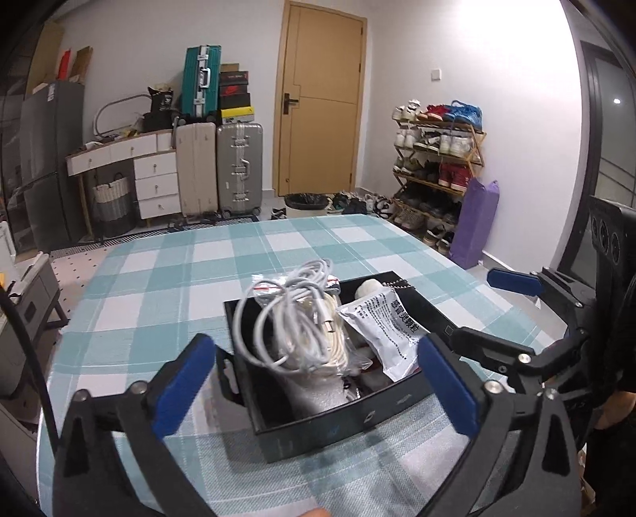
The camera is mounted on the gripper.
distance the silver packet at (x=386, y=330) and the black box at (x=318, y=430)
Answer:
Approx. 3.8 inches
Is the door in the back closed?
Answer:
Yes, it's closed.
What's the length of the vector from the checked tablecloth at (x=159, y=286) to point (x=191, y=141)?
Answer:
Approx. 61.8 inches
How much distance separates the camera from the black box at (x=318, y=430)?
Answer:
Approx. 5.0 inches
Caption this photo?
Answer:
Box of cables on a checked tablecloth
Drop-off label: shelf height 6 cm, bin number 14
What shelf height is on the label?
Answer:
The label gives a shelf height of 6 cm.
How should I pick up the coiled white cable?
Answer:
Grip the whole bundle gently and lift it slowly so loose loops don't snag on the other items.
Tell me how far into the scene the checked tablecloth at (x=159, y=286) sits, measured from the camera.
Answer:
Approx. 12.5 inches
